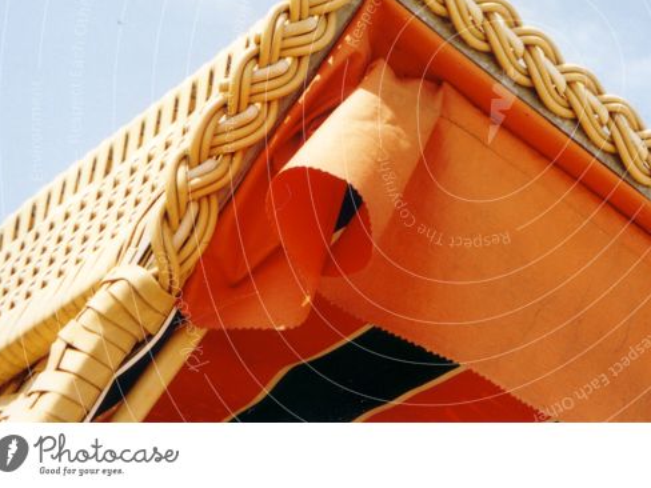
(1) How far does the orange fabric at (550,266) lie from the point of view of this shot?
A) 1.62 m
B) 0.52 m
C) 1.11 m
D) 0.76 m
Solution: A
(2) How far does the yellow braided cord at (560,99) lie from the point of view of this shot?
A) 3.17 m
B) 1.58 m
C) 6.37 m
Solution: B
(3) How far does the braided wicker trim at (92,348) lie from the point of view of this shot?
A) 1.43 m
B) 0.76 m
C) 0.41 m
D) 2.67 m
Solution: A
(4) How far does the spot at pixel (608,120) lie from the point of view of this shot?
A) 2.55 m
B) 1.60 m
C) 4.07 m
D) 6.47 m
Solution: B
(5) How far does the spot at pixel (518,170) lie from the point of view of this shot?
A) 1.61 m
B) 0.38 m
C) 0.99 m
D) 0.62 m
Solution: A
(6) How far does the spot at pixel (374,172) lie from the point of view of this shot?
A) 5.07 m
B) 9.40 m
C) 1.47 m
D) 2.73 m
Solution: C
